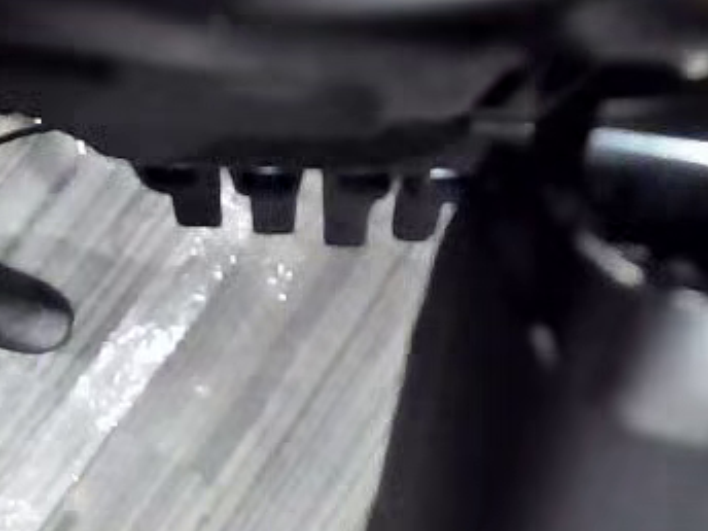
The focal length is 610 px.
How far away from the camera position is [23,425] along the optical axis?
0.556 metres

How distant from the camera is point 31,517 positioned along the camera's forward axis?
0.560 m

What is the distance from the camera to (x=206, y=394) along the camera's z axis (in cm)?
62.5

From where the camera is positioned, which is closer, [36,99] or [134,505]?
[36,99]

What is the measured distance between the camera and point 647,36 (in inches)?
1.86

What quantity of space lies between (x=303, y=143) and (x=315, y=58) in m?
0.012

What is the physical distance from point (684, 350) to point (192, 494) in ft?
2.156

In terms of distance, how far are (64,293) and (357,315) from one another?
11.96 inches

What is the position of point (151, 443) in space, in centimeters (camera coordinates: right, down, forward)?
(-20.6, 18.2, 60.6)

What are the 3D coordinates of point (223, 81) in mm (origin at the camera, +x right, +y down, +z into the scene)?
(-11, -15, 50)

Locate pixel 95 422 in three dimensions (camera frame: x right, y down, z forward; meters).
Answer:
(-0.255, 0.156, 0.584)

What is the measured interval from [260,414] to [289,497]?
0.102 meters

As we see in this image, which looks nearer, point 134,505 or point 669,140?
point 669,140

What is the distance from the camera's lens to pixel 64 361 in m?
0.566

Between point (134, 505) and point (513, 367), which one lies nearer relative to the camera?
point (513, 367)

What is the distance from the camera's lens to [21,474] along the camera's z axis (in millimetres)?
556

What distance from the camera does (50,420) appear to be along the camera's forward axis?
566 mm

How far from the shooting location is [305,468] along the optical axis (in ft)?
2.208

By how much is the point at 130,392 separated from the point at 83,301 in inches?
4.02

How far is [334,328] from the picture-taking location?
674mm

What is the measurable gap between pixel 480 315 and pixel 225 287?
0.596m
